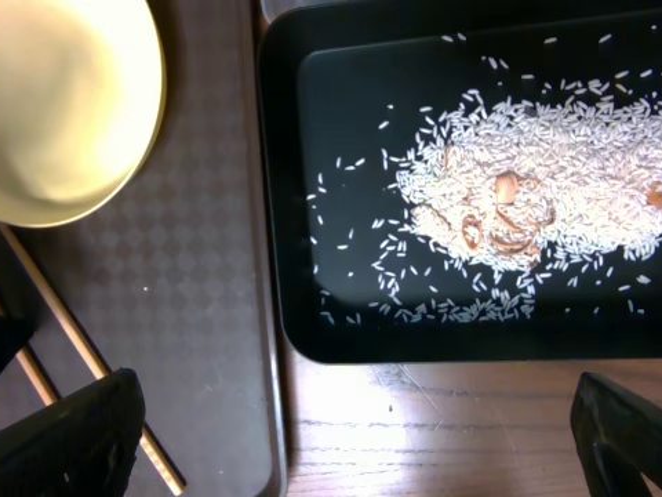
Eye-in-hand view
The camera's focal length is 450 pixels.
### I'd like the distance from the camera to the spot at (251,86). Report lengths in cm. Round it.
27

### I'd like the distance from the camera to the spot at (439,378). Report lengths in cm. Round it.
28

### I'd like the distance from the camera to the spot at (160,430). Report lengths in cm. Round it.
32

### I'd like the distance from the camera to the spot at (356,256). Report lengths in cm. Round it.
28

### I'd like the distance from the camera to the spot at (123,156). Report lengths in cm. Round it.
29

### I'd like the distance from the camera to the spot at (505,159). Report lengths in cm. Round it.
25

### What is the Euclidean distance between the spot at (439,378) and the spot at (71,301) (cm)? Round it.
26

